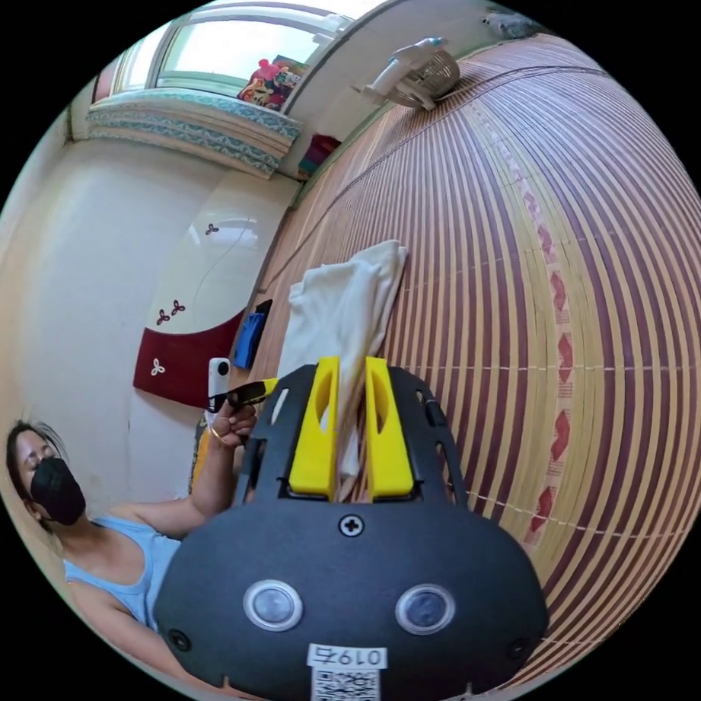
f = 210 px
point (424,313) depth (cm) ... 17.5
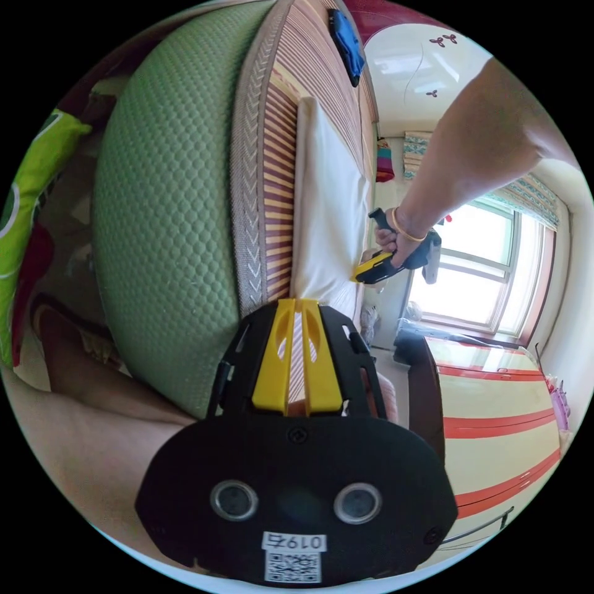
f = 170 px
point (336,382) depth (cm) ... 6.7
